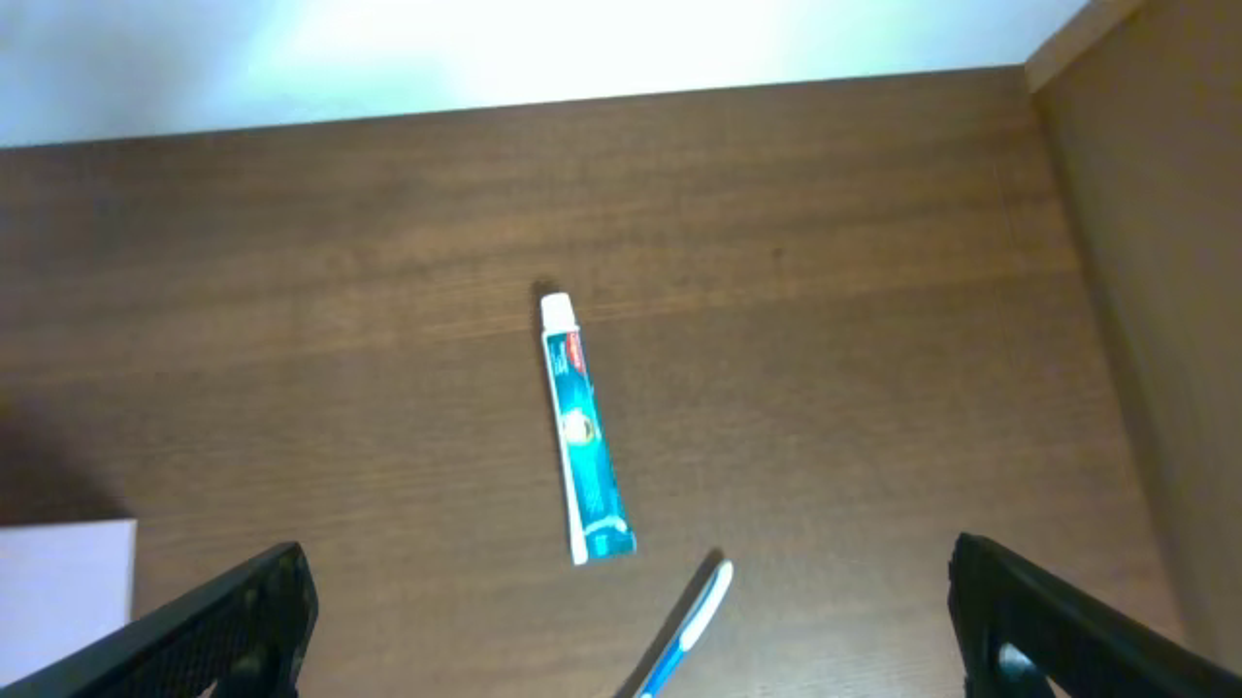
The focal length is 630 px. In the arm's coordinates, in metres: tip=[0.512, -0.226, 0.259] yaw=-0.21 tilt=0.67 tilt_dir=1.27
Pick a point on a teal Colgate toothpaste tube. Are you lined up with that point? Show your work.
Teal Colgate toothpaste tube: at (602, 536)
Spot straight below the gripper: (580, 521)
Error right in the picture ≈ 0.012 m
Error up in the picture ≈ -0.008 m
Picture right, in the arm's axes = (cos(yaw), sin(yaw)) = (cos(-0.21), sin(-0.21)) = (0.978, -0.208)
Picture up, in the arm's axes = (-sin(yaw), cos(yaw)) = (0.208, 0.978)
Move = error right * picture right + error up * picture up = 0.012 * (0.978, -0.208) + (-0.008) * (0.208, 0.978) = (0.010, -0.010) m
New position = tip + move = (0.512, -0.226) + (0.010, -0.010) = (0.522, -0.236) m
Length of the move = sqrt(0.010^2 + (-0.010)^2) = 0.014 m
Lined up (within 0.02 m)? 0.014 < 0.02, so yes
